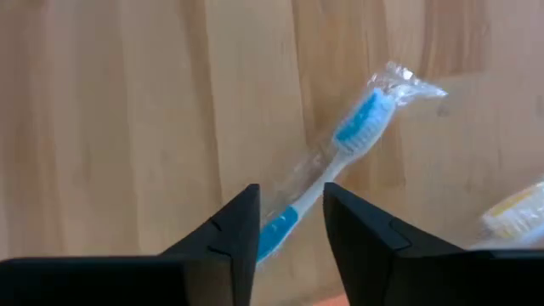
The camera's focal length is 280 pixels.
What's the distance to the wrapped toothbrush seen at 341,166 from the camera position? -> 125 mm
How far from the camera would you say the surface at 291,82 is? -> 129 mm
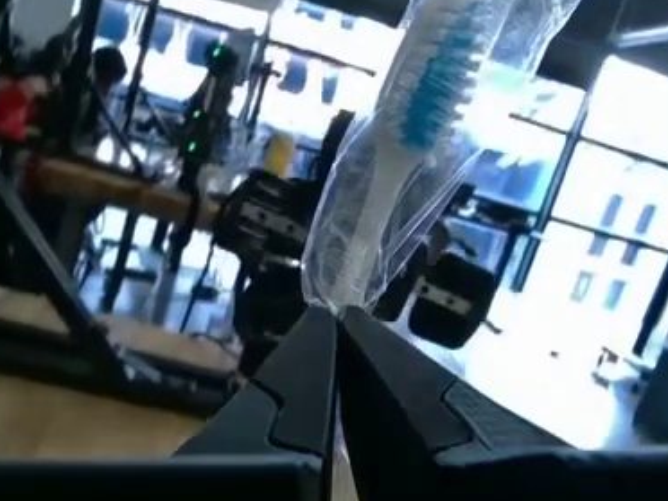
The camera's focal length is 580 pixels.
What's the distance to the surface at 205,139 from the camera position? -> 1628 mm
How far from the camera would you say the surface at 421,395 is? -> 72 mm
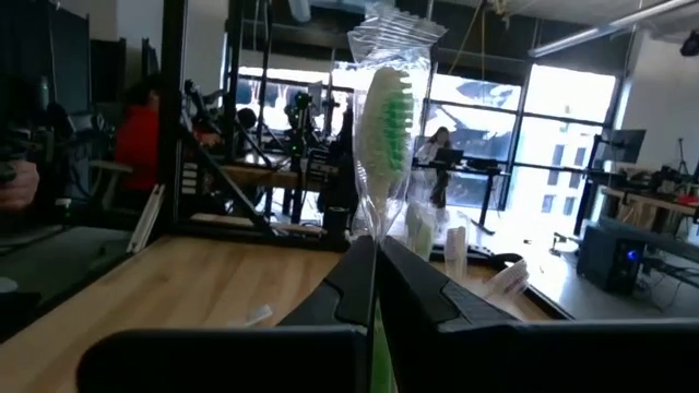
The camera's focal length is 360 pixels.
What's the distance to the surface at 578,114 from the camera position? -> 4666 mm
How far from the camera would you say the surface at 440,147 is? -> 4102 mm
